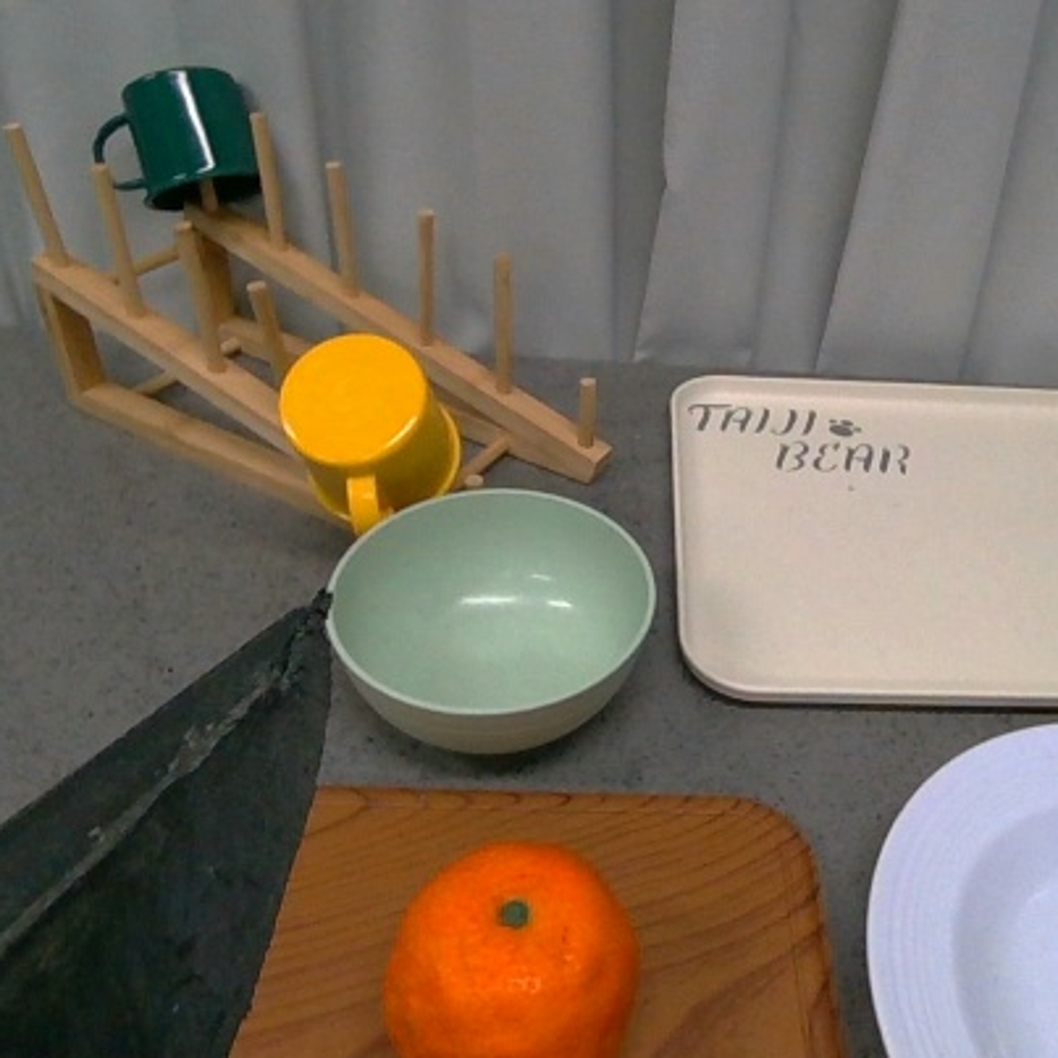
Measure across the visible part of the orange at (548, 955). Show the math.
Real size ≈ 7.1 cm
Edge pixels: (389, 955), (639, 955)
Size in pixels = 639 - 389 = 250 px
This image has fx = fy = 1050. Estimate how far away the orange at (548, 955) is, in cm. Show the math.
Depth = focal length * real size / size in pixels = 1050 * 7.1 / 250 = 29.8 cm
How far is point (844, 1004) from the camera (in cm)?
35.8
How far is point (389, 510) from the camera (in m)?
0.49
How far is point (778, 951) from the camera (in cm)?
36.3
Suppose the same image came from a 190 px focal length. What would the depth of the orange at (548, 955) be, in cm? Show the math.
Depth = focal length * real size / size in pixels = 190 * 7.1 / 250 = 5.4 cm
